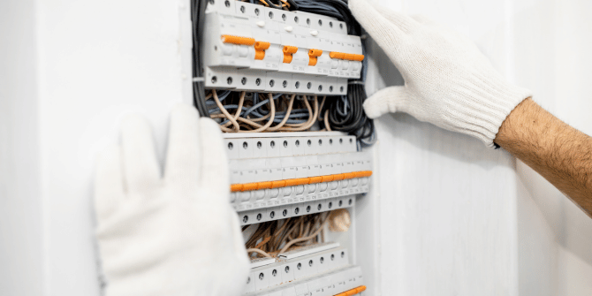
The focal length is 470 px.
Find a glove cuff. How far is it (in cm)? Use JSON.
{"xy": [486, 106], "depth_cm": 50.9}
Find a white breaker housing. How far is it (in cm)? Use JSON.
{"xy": [293, 169], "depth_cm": 52.5}
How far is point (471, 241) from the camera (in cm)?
56.4
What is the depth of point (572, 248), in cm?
60.1
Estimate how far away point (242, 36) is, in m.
0.472
